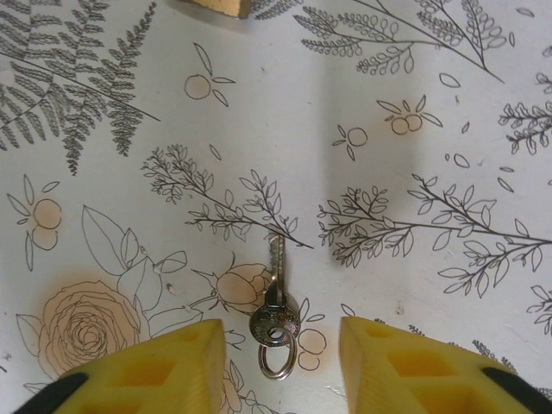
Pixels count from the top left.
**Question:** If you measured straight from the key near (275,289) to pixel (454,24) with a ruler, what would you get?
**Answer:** 9.4 cm.

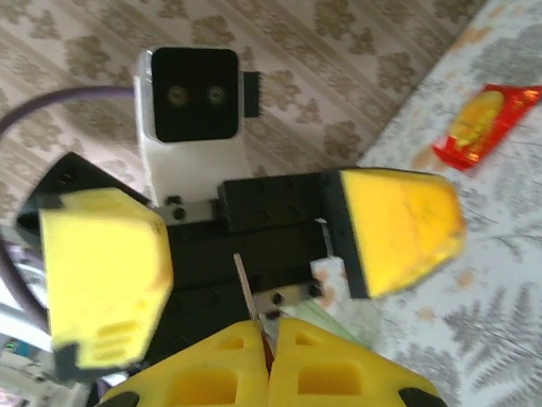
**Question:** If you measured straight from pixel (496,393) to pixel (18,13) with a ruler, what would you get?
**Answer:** 73.8 cm.

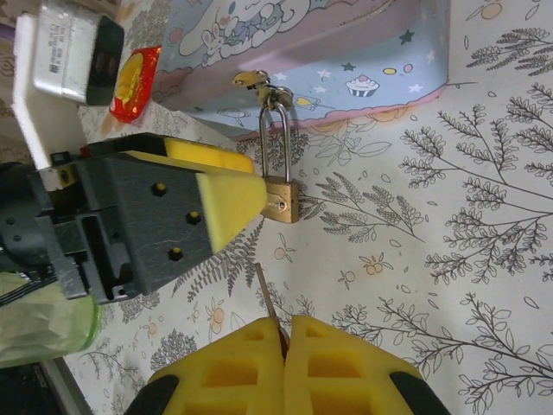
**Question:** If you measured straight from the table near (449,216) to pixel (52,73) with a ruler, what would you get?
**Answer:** 19.4 cm.

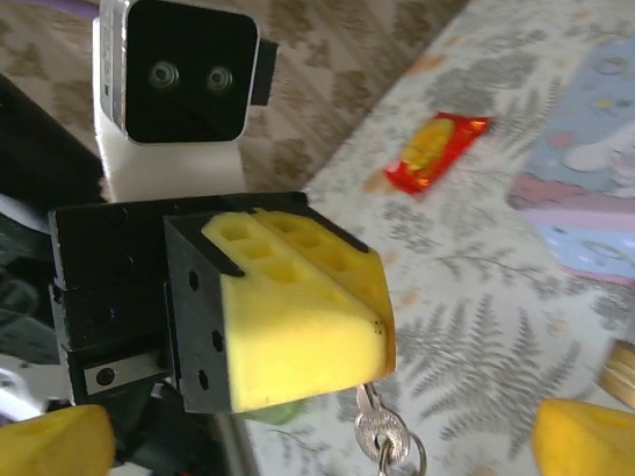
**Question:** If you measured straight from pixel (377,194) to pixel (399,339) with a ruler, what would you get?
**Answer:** 20.3 cm.

